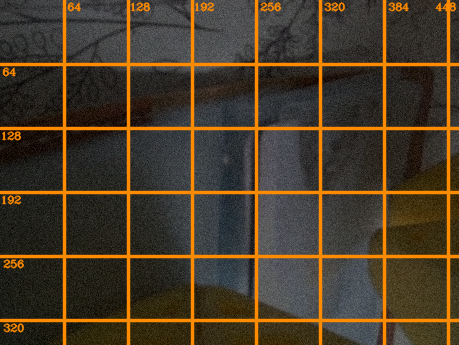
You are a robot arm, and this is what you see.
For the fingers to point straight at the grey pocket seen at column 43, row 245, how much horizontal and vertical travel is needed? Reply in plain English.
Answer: 2.6cm left and 2.3cm up should do it.
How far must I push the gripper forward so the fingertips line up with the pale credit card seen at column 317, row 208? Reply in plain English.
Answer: Still 2.4cm.
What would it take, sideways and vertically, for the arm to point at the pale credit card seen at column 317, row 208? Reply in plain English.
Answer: The move is 2.9cm right and 0.7cm up.
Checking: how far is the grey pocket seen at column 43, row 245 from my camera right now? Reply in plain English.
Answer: It's 7.6cm away.
